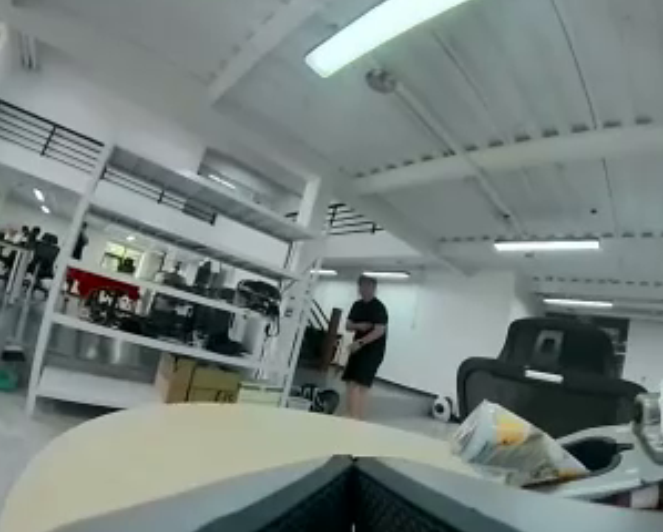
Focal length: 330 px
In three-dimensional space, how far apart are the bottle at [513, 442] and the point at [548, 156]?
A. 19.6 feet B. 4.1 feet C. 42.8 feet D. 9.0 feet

D

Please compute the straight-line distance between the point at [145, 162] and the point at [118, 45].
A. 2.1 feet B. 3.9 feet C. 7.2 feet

B

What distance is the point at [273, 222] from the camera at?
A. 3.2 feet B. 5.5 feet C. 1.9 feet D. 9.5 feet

D

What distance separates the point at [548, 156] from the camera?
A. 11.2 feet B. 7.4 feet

B

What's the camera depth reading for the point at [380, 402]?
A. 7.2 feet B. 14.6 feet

B

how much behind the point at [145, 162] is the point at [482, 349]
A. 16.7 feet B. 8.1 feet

B

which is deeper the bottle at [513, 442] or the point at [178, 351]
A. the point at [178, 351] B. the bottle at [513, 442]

A

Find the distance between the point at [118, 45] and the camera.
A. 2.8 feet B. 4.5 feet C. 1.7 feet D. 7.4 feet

D

